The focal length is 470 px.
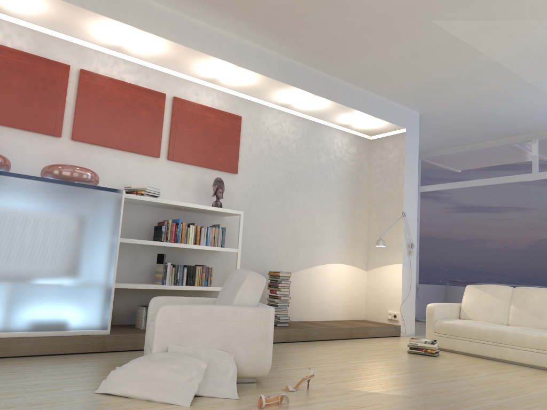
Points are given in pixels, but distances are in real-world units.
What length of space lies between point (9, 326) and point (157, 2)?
347 cm

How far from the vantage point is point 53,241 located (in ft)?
14.0

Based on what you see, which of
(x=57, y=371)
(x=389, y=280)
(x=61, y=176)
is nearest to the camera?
(x=57, y=371)

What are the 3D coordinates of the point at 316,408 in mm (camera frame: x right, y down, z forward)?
(277, 1312, 3050)

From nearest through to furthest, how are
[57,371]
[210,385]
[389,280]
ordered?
1. [210,385]
2. [57,371]
3. [389,280]

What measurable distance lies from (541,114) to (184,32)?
18.8ft

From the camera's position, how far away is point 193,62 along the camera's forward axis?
220 inches

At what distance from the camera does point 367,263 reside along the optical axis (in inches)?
307

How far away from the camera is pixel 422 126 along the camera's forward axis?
846 cm

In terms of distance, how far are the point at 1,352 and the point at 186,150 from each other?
2957mm

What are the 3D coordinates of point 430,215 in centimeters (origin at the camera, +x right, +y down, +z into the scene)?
(443, 29, 1340)

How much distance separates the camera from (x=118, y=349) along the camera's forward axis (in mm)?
4517

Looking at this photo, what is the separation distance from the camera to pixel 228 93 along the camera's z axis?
6.36 metres

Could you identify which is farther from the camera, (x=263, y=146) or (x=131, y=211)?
(x=263, y=146)

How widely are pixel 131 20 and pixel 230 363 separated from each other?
353 cm

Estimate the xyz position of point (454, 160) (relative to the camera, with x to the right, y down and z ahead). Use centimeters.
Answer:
(399, -97, 1041)

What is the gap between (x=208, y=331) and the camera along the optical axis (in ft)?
11.3

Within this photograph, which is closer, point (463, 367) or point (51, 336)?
point (51, 336)

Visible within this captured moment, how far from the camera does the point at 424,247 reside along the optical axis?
1330 cm

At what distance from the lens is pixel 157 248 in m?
5.58

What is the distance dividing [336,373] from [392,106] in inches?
181

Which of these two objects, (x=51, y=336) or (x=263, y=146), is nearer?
(x=51, y=336)

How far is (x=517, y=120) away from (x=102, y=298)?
698 centimetres
